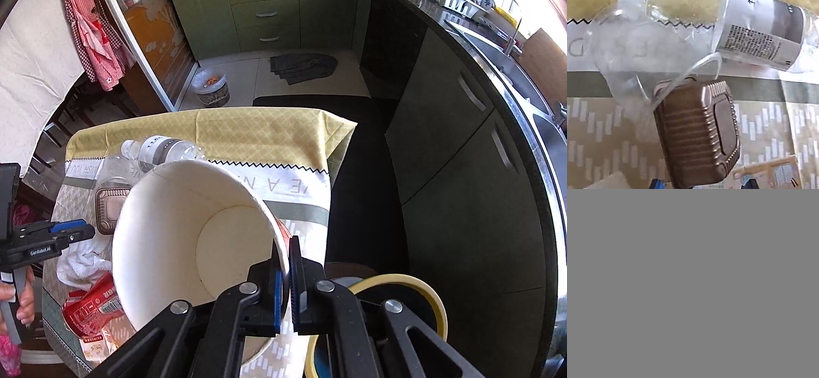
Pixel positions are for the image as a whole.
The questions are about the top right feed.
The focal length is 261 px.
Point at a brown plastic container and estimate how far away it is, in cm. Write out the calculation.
Location: (701, 133)
Edge pixels: (687, 84), (713, 183)
Size in the image = √((713 - 687)² + (183 - 84)²) = 102 px
True size ≈ 5.7 cm
Depth = focal length · true size / size in the image = 261 · 5.7 / 102 = 14.6 cm
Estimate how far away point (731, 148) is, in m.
0.155
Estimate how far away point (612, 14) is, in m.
0.212
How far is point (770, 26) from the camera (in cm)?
18.8
